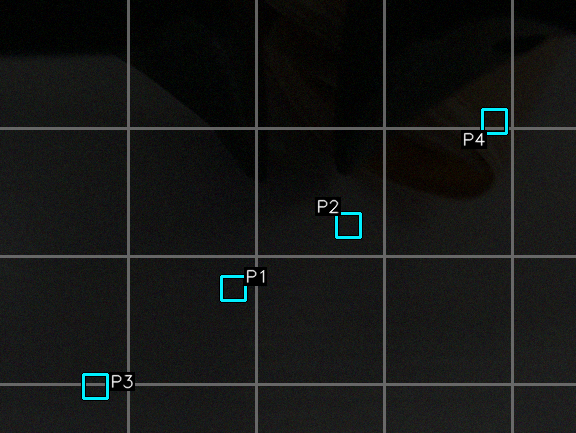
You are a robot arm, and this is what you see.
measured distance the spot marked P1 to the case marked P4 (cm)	8.1
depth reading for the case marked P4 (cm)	16.1
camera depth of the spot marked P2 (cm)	15.0
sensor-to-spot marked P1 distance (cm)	13.5
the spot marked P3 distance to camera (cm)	11.8
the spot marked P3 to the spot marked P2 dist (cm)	6.8
